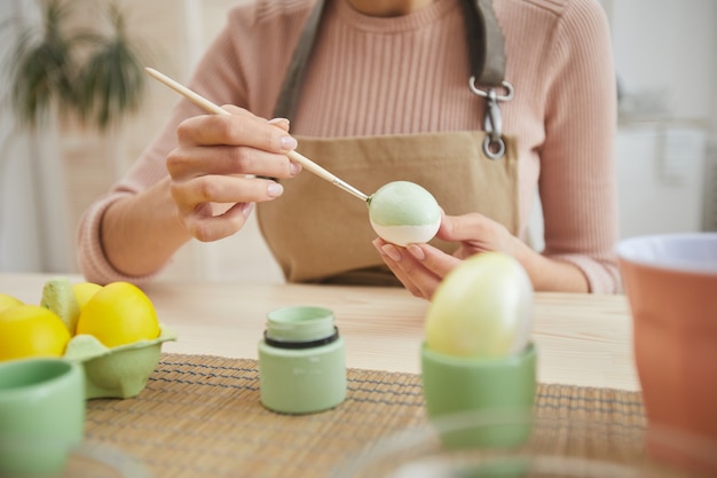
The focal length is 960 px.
How far from the metal apron clasp at (x=493, y=118) is the green egg cup at (x=480, y=397)? Tell me briefly.
Roughly 47.8 centimeters.
whether the pale green egg at (x=481, y=308) is farther from the viewer than the metal apron clasp
no
From this vantage point, how far off is the green egg cup at (x=480, y=397)? Tell me briefly.
About 42.2 centimeters.
So how far away from us is the green paint jar in this picture? Tell me briefly.
It's 50.0 centimeters away.
Going by depth from the camera, is pixel (x=154, y=251) the nearer one relative to pixel (x=702, y=337)?
no
